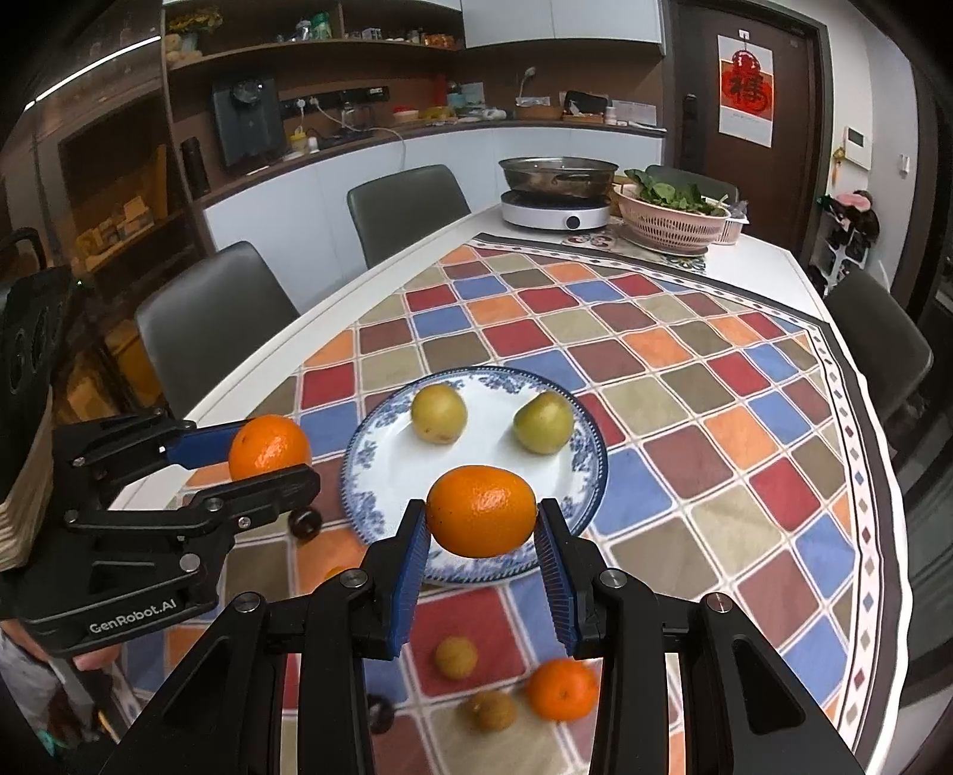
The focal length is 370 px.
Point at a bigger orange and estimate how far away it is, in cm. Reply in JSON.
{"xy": [481, 510], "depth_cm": 10.3}
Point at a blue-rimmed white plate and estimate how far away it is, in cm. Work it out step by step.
Location: (388, 467)
Edge pixels: (344, 457), (605, 447)
Apparent size = sqrt((605 - 344)^2 + (457 - 447)^2) = 261 px
Actual size ≈ 22.0 cm
Distance = focal length * actual size / apparent size = 370 * 22.0 / 261 = 31.2 cm
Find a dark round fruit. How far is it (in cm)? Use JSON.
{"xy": [379, 706], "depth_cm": 15.6}
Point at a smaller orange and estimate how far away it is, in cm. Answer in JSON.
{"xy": [269, 442], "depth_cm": 13.2}
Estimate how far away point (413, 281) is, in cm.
56.8
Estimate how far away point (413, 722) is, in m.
0.16
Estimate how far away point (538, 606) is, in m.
0.21
